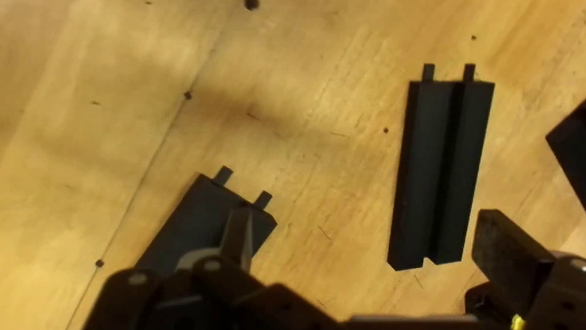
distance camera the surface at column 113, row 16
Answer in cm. around 23.8 centimetres
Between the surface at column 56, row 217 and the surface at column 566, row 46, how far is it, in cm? around 39.9 centimetres
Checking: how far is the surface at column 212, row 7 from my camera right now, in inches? around 9.9 inches
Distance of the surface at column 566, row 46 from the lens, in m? around 0.340 metres
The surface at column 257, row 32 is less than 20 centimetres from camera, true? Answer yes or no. no
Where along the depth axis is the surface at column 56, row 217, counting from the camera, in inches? around 10.4 inches
